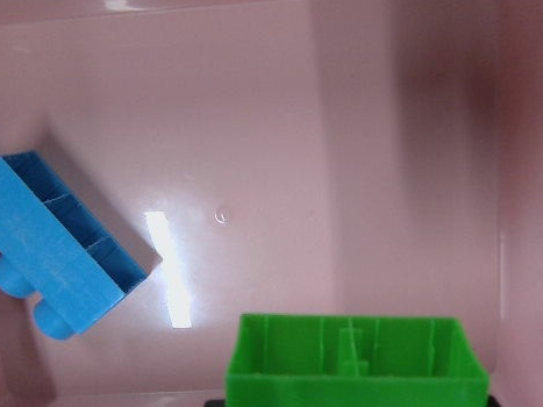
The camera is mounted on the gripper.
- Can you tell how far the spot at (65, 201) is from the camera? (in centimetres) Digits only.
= 31
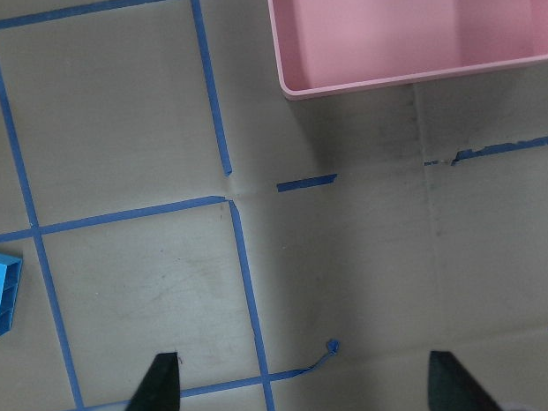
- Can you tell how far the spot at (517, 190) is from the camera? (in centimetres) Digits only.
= 50
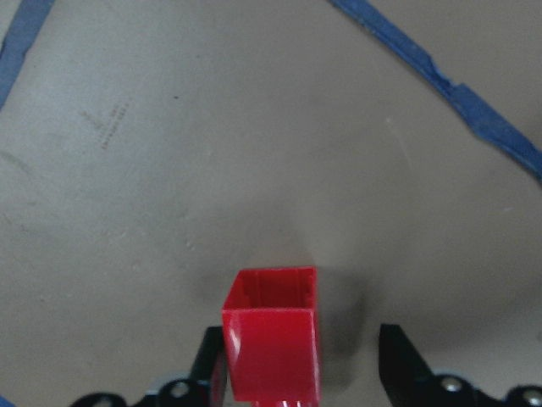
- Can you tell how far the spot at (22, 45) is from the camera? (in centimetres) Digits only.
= 14
